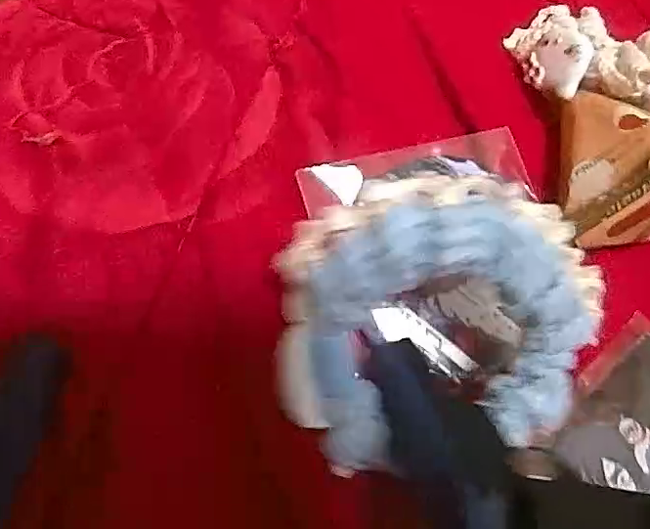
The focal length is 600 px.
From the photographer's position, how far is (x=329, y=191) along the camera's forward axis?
0.458 ft

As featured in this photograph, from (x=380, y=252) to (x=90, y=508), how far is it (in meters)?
0.07

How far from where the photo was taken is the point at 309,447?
0.375 ft

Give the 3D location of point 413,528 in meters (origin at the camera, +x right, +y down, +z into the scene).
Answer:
(0.019, 0.053, 0.112)

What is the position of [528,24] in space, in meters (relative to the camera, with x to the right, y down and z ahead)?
(0.071, -0.076, 0.181)

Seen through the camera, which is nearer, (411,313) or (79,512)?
(79,512)

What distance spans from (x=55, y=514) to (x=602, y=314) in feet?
0.44

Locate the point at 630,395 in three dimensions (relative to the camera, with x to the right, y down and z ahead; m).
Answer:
(0.075, 0.033, 0.131)

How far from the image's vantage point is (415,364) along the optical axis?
0.11 meters

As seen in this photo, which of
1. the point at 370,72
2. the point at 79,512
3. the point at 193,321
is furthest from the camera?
the point at 370,72

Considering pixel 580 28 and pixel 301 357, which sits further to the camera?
pixel 580 28

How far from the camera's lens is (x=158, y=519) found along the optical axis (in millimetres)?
102

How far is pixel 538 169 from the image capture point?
15.7cm

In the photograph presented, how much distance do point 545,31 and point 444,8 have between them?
0.04 metres

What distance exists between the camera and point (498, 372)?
0.12 metres

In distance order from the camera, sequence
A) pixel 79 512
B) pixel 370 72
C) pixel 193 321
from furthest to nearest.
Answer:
pixel 370 72
pixel 193 321
pixel 79 512

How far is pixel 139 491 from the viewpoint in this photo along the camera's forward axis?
0.10 metres

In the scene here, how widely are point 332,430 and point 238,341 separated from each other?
0.03 m

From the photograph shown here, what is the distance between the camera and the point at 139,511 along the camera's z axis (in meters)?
0.10

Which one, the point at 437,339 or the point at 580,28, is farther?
the point at 580,28

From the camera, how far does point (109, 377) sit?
0.11 metres

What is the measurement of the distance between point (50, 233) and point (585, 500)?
0.373 feet

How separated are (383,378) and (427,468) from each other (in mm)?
23
